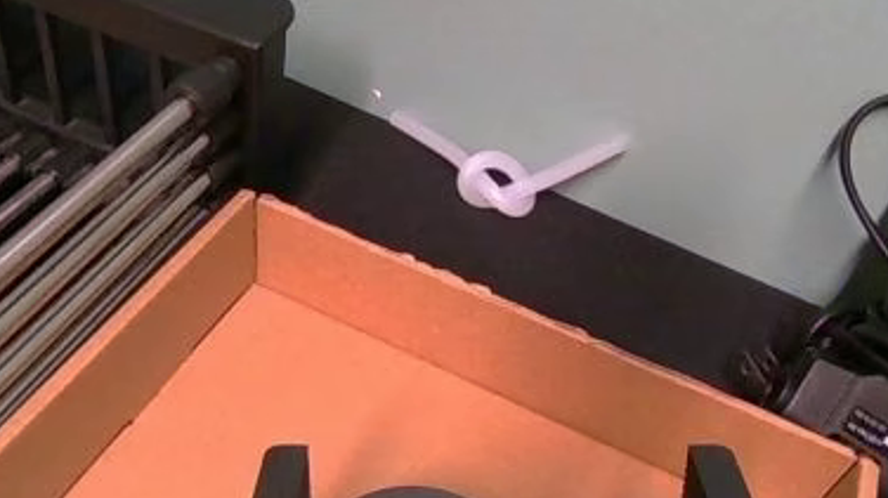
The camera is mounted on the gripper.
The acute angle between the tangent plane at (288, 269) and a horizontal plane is 89°.
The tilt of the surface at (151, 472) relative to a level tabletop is 2°.
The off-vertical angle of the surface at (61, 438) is 4°.
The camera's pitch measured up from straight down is 46°.
